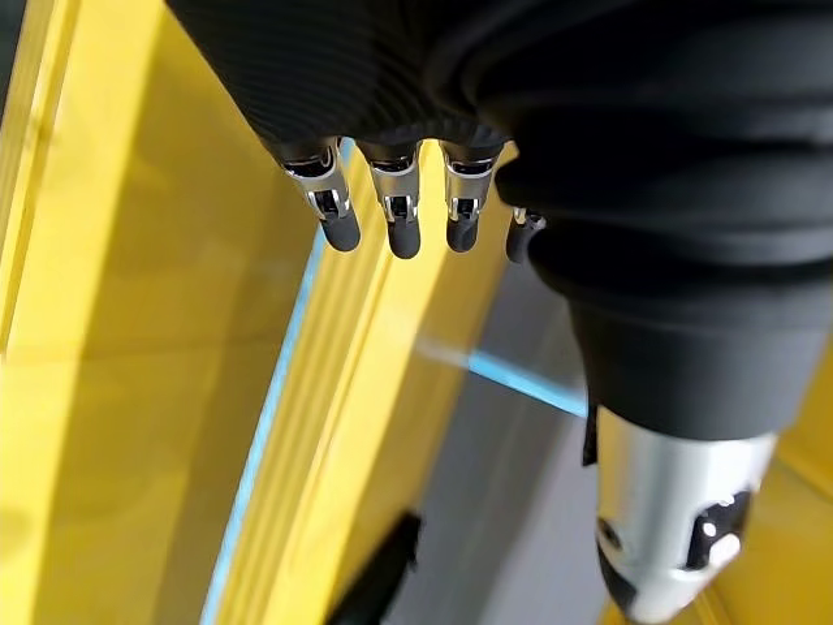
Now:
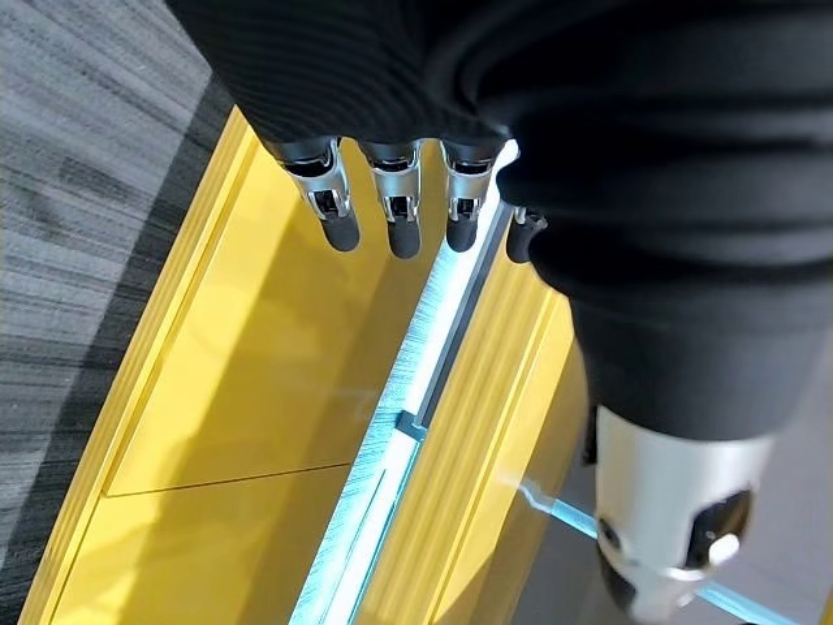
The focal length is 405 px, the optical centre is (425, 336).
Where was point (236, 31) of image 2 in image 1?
on the gripper
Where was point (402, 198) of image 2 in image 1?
on the gripper
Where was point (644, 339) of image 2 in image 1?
on the gripper
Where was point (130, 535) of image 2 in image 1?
[32, 408]
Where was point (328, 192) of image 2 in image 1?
on the gripper
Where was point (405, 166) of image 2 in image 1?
on the gripper
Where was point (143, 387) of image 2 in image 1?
[6, 242]
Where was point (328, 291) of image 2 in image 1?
[224, 140]
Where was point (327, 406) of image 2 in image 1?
[243, 280]
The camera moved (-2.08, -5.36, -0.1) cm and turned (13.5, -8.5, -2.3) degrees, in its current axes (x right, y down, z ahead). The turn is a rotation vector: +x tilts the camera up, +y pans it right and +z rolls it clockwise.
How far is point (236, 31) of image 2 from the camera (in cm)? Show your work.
Same point in image 1: it moves with the camera, so can't triangulate
Estimated depth ≈ 6.9 cm
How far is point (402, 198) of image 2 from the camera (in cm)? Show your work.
Same point in image 1: it moves with the camera, so can't triangulate
Estimated depth ≈ 16.3 cm
